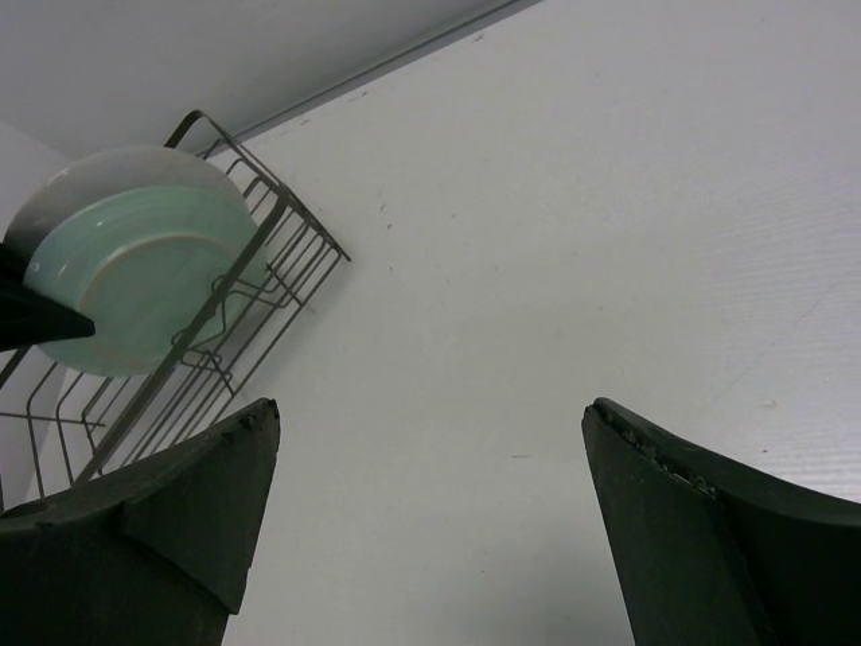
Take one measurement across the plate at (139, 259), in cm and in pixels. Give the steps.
Physical size ≈ 17.0 cm
Edges: (59, 361), (184, 188)
Size in pixels = sqrt((184 - 59)^2 + (361 - 188)^2) = 213 px
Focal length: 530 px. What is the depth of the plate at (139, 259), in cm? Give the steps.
Distance = focal length * physical size / size in pixels = 530 * 17.0 / 213 = 42.3 cm
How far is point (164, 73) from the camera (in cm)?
70.1
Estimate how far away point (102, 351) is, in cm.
42.7
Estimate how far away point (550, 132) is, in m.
0.43
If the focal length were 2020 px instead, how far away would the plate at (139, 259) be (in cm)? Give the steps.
Distance = focal length * physical size / size in pixels = 2020 * 17.0 / 213 = 161.2 cm
